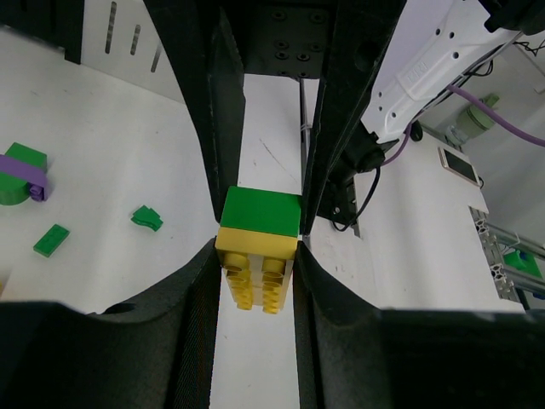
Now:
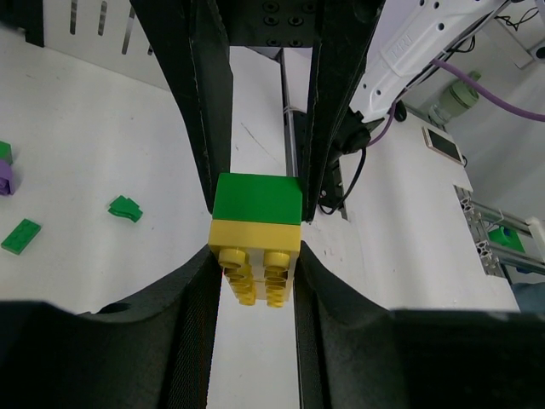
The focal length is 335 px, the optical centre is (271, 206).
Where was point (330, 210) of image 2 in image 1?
[343, 226]
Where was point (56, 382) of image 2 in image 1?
on the gripper
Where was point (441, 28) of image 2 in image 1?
[456, 57]
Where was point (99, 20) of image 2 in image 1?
[132, 41]
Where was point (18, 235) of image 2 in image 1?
[49, 239]
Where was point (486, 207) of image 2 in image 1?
[502, 230]
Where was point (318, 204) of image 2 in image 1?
[331, 220]
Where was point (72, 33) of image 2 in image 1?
[107, 52]
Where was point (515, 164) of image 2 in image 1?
[534, 186]
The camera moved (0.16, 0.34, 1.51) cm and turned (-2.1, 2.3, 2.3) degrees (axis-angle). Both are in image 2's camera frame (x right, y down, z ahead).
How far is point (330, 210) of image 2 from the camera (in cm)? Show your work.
Match in image 1: (343, 226)
Lens distortion: small
Without the rotation = (343, 226) rotated by (2.1, -2.3, -2.3) degrees = (329, 211)
Disparity in x = 329 - 330 = -1 px, too small to triangulate
Depth ≈ 56.7 cm
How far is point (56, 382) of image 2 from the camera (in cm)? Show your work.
Match in image 1: it moves with the camera, so can't triangulate
Depth ≈ 4.0 cm
